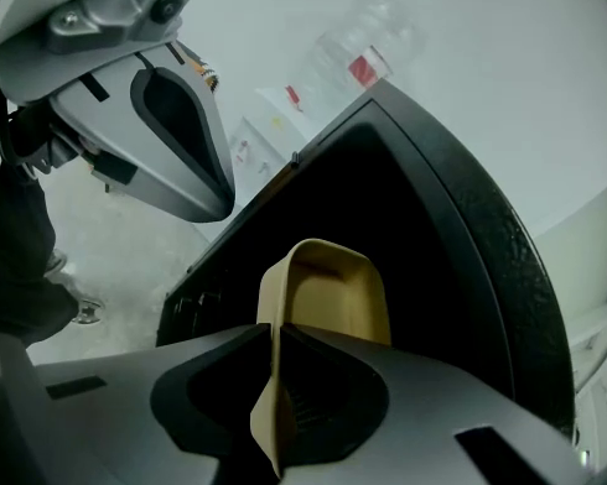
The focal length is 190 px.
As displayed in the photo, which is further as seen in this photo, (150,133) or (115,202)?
(115,202)

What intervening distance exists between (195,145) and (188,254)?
1.009 m

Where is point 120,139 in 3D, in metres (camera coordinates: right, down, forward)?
(-0.070, -0.040, 0.046)

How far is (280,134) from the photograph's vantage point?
21.64 inches

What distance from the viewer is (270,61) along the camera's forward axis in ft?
2.047

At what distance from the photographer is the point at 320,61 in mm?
427

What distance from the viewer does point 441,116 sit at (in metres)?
0.574

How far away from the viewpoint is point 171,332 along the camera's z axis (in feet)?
2.051

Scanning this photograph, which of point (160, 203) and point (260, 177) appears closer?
point (160, 203)

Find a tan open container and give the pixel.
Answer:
[341,297]

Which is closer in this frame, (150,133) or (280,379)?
(150,133)

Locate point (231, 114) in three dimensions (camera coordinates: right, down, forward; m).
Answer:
(-0.381, -0.696, 0.831)

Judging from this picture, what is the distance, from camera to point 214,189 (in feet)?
0.328

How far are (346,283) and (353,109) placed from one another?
158 mm

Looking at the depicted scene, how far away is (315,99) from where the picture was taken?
50.9 centimetres

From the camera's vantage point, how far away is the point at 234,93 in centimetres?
75.4

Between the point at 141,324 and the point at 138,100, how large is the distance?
969 millimetres

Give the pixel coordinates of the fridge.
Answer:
(507,274)

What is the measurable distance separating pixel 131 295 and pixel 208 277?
63.1 cm
